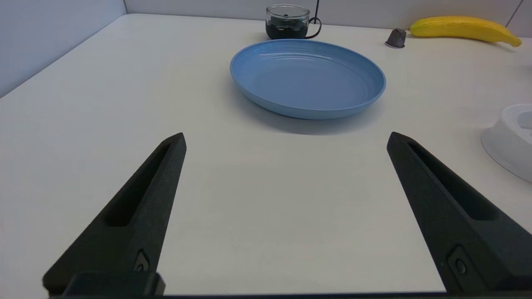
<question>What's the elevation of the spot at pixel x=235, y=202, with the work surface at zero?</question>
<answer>Roughly 0.000 meters</answer>
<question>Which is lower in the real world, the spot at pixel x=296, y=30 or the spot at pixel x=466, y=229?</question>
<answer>The spot at pixel x=296, y=30</answer>
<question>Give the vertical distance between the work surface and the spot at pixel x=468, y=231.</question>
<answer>Roughly 0.119 meters</answer>
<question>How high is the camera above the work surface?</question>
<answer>Roughly 0.180 meters</answer>
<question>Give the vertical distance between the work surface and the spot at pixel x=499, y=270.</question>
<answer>Roughly 0.121 meters</answer>
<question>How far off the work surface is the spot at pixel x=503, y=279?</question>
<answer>Roughly 0.120 meters</answer>
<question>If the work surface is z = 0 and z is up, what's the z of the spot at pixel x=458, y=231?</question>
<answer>Roughly 0.116 meters</answer>
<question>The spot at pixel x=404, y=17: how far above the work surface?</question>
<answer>Roughly 0.026 meters</answer>
